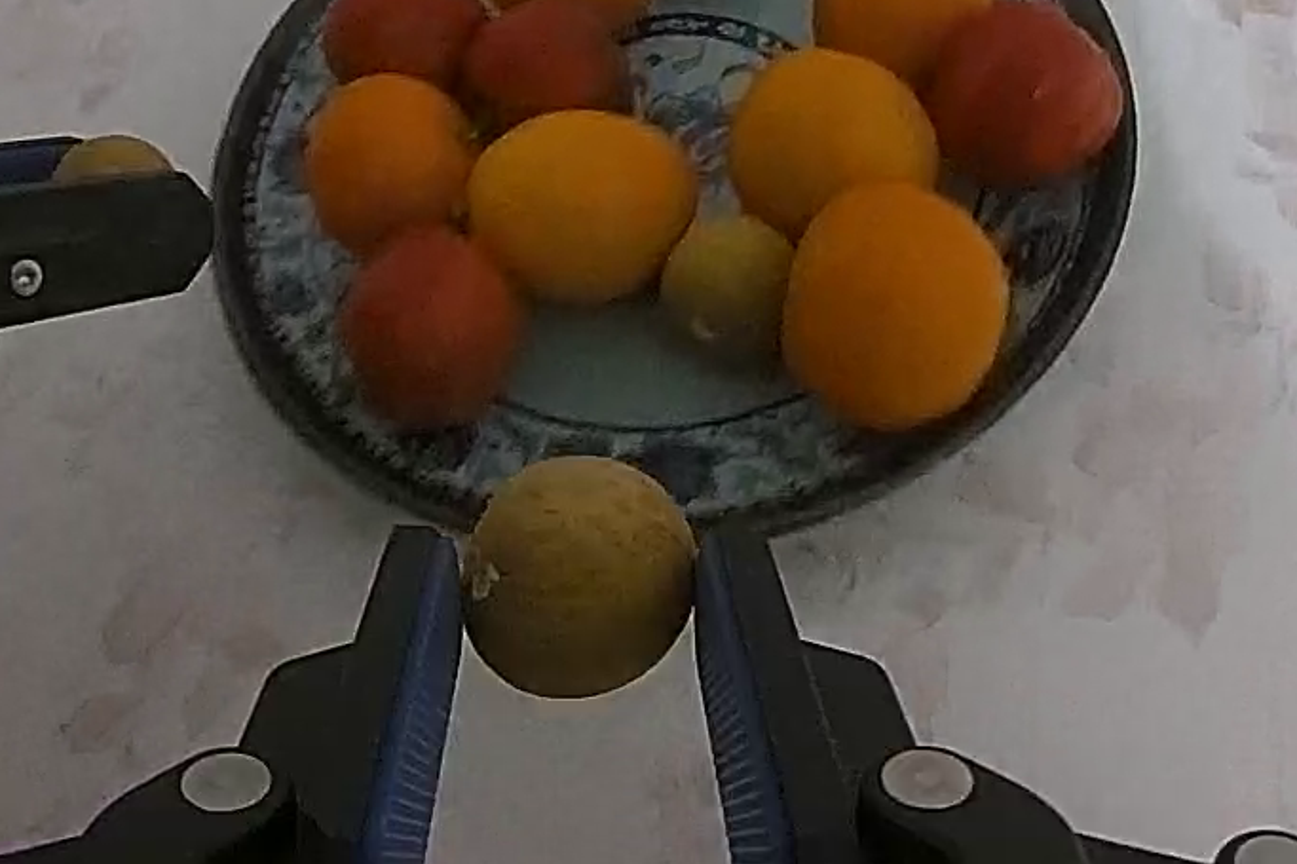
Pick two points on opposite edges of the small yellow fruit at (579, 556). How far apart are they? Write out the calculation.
Actual size ≈ 2.6 cm
Endpoints: (579, 456), (579, 697)
Apparent size = 697 − 456 = 241 px
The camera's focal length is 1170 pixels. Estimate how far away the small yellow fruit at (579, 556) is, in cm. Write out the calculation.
Depth = focal length × actual size ÷ apparent size = 1170 × 2.6 ÷ 241 = 12.6 cm
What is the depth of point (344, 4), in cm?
22.6
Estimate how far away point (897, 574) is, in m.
0.176
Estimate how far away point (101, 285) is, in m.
0.151
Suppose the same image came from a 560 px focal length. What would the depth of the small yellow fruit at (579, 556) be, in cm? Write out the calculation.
Depth = focal length × actual size ÷ apparent size = 560 × 2.6 ÷ 241 = 6.0 cm
